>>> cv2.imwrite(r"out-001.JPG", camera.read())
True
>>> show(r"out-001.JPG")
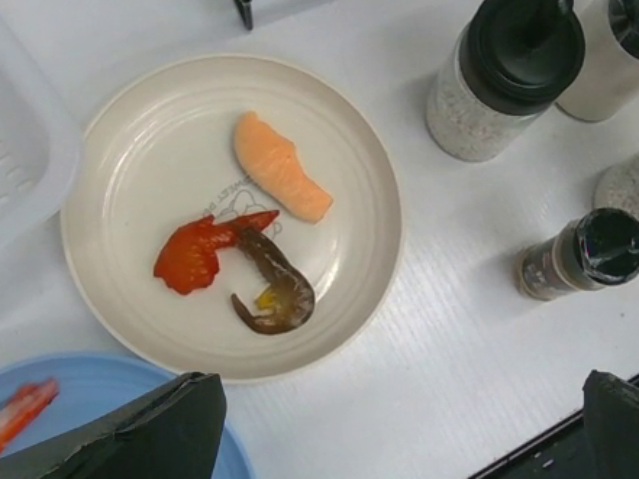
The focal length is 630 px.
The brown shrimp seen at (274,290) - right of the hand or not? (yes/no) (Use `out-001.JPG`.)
No
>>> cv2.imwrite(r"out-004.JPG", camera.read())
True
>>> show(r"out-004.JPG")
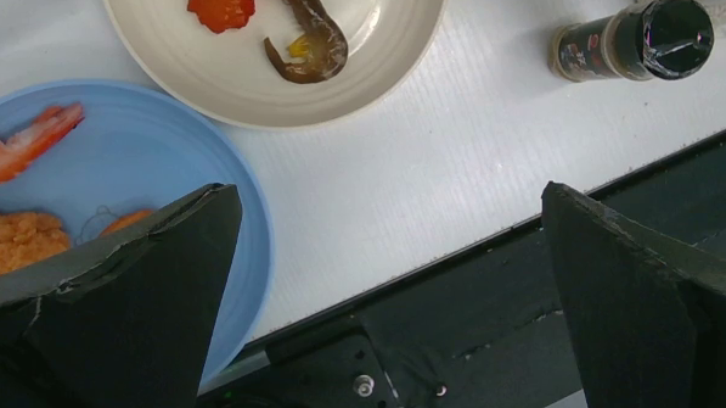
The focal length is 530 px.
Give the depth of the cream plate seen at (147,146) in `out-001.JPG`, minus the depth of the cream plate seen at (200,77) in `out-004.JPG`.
0.070 m
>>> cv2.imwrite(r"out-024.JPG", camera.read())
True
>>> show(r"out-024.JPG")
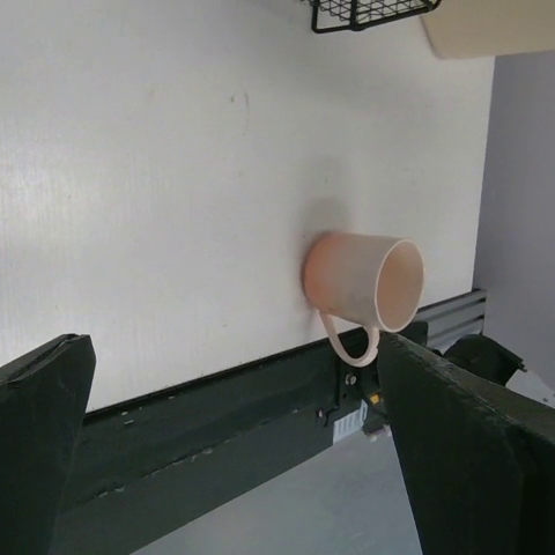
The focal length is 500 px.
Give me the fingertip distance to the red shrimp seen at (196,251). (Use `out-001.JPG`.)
0.261 m
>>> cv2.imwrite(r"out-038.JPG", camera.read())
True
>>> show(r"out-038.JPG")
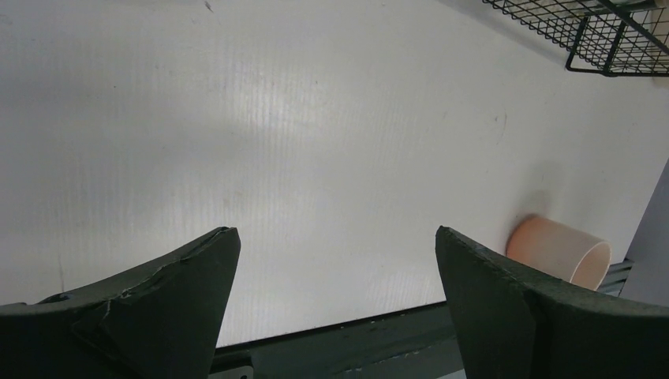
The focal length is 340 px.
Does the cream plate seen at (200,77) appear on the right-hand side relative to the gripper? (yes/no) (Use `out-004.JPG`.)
No
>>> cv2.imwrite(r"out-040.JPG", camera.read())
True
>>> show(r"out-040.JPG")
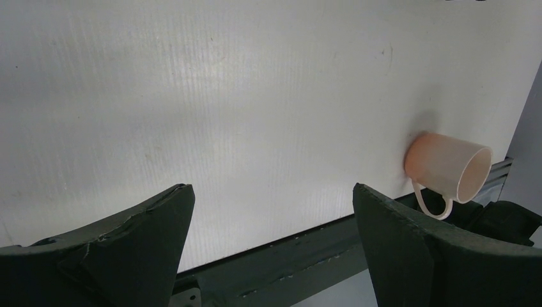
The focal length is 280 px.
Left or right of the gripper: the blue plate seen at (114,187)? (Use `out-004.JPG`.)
Left
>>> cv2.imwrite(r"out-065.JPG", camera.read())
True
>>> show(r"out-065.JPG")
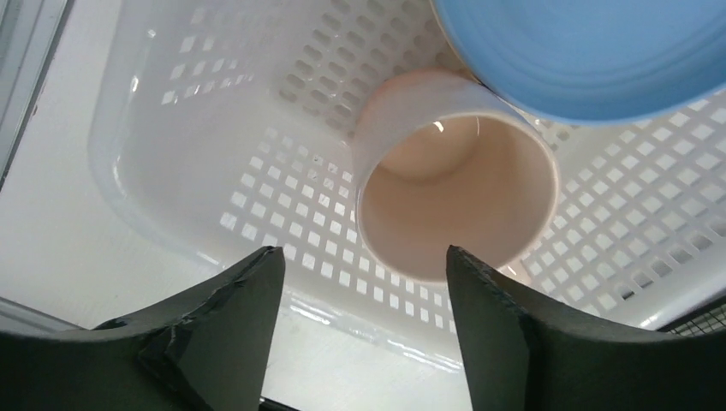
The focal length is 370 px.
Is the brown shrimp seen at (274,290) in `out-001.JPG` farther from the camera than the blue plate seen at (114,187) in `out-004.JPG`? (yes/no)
Yes
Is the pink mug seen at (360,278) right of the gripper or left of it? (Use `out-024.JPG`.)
Right
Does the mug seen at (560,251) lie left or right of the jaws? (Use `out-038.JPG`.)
Right
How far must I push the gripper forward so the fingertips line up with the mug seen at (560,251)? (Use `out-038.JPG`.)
0.128 m
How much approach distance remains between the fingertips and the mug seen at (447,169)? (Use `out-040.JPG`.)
0.154 m
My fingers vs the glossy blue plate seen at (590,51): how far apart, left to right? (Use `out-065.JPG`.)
0.123 m right
